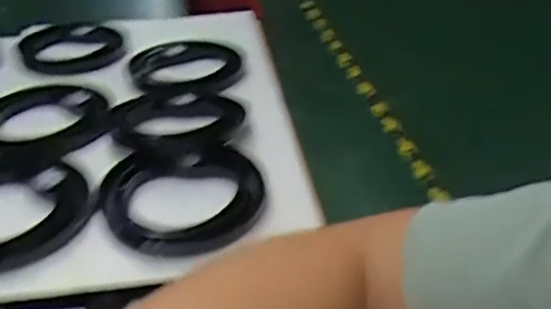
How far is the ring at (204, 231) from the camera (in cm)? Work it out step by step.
Opposite edges: (103, 210), (264, 192)
Physical span ≈ 12.7 cm
Apparent span = sqrt((264 - 103)^2 + (210 - 192)^2) = 162 px
Focal length ≈ 580 px
Depth = focal length * physical span / apparent span = 580 * 12.7 / 162 = 45.5 cm
